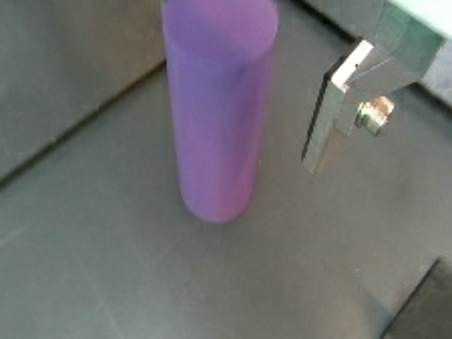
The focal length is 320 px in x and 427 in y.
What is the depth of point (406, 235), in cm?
19.9
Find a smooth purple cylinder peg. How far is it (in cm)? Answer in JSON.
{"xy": [219, 27], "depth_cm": 13.0}
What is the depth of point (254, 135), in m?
0.16
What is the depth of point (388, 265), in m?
0.19
